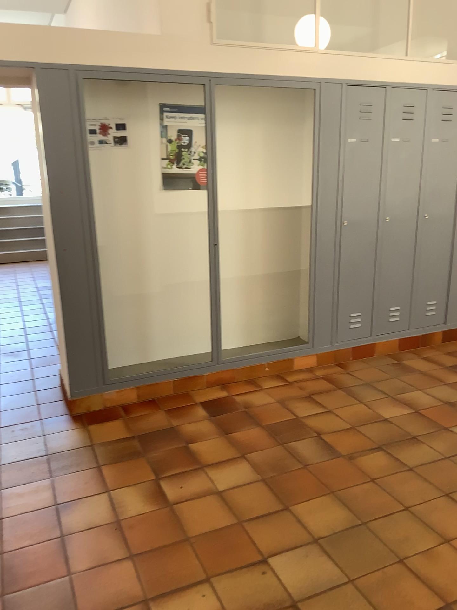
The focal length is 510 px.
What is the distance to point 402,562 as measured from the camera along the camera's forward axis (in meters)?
2.09

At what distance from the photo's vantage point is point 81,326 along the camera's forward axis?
3.32 metres

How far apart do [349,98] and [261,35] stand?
0.80 meters

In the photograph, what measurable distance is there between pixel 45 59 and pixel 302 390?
2.71 meters

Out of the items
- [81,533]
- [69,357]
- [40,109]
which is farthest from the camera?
[69,357]

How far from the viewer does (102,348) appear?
3516 millimetres

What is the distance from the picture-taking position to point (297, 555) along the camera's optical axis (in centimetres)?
213

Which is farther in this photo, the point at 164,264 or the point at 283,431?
the point at 164,264

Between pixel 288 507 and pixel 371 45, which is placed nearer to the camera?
pixel 288 507

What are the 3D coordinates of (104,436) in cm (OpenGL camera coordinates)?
(-76, -85, -312)

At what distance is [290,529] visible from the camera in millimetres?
2291

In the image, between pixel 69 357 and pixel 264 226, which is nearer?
pixel 69 357

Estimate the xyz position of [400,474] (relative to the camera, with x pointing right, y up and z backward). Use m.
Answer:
(0.91, -0.93, -2.69)

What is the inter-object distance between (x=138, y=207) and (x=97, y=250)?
43 cm

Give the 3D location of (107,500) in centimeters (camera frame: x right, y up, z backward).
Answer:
(-60, -100, -251)

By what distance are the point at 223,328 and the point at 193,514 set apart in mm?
1961

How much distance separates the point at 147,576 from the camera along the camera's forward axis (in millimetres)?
2035

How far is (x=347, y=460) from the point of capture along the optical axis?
9.27 feet

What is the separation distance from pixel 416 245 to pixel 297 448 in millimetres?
2266

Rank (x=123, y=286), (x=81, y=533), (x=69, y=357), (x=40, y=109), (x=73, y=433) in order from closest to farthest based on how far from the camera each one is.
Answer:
(x=81, y=533) → (x=40, y=109) → (x=73, y=433) → (x=69, y=357) → (x=123, y=286)

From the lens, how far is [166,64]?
3133 mm

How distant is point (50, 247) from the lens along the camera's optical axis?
3191 mm

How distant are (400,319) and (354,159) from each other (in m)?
1.48
